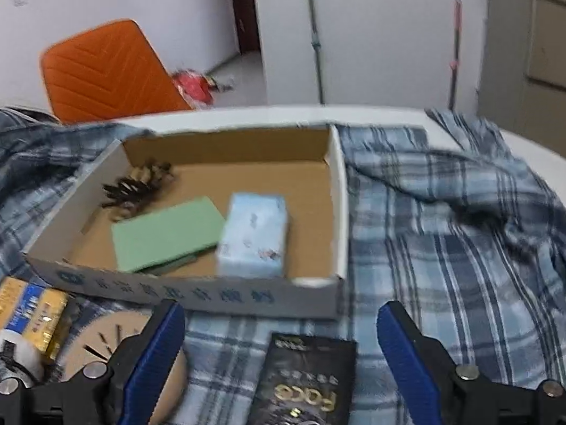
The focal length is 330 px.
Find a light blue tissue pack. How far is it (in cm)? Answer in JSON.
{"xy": [251, 250], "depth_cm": 20.6}
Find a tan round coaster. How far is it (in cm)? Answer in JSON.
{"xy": [97, 342], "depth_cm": 17.1}
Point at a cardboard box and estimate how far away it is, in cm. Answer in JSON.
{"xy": [298, 164], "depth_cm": 32.6}
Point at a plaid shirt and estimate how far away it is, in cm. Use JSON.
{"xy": [464, 236], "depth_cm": 23.2}
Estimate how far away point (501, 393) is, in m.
0.06
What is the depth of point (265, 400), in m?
0.13
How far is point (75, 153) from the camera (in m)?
0.35
